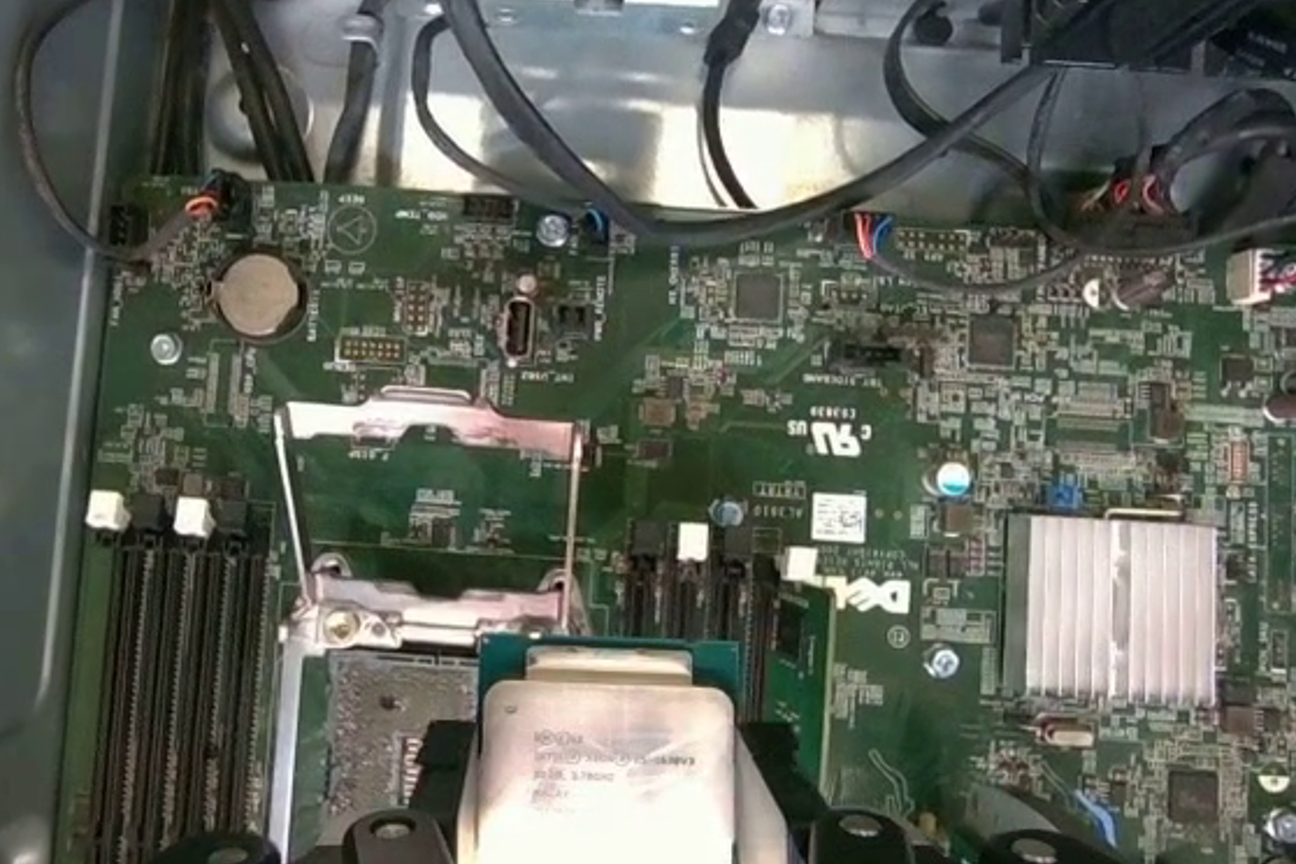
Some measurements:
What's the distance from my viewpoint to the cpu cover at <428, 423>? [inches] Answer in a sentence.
The camera is separated from the cpu cover at <428, 423> by 8.9 in.
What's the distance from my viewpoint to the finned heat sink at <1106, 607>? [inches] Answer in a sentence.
The camera is separated from the finned heat sink at <1106, 607> by 8.2 in.
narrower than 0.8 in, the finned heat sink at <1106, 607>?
no
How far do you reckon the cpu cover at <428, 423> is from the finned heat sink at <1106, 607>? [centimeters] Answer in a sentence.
Taking depth into account, the cpu cover at <428, 423> and the finned heat sink at <1106, 607> are 16.4 cm apart.
